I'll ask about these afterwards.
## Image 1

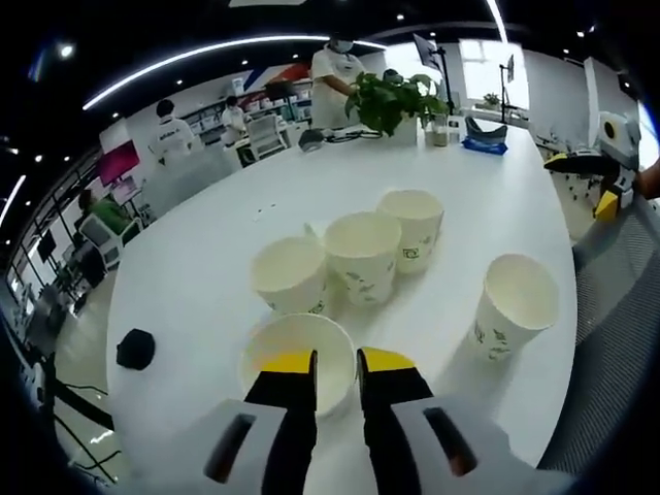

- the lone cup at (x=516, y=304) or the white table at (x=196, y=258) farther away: the white table
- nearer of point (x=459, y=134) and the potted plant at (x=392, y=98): the potted plant at (x=392, y=98)
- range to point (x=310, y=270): 175 mm
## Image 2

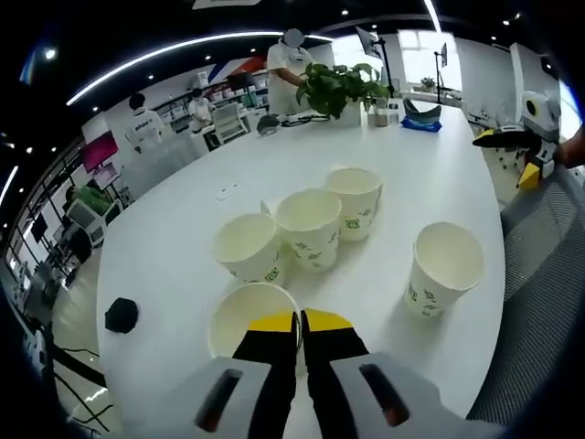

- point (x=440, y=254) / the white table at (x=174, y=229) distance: 514 mm
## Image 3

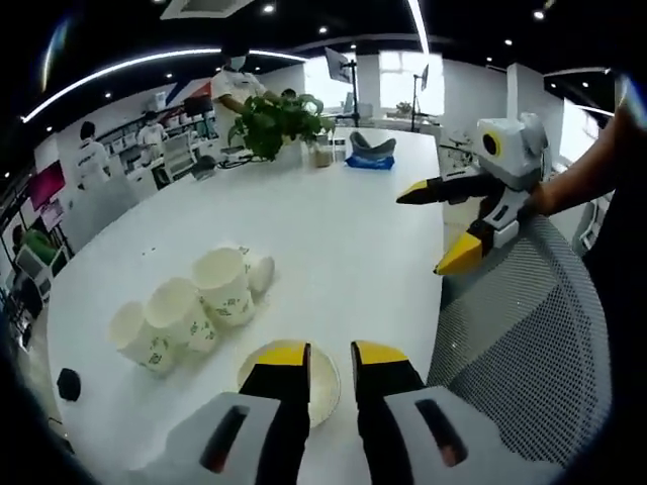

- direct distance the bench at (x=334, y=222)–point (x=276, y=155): 462 mm
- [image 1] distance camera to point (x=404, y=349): 186 mm
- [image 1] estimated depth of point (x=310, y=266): 179 mm
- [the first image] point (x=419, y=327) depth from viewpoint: 201 mm
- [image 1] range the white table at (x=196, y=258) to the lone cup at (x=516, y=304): 508 mm
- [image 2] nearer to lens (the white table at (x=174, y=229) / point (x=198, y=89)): the white table at (x=174, y=229)
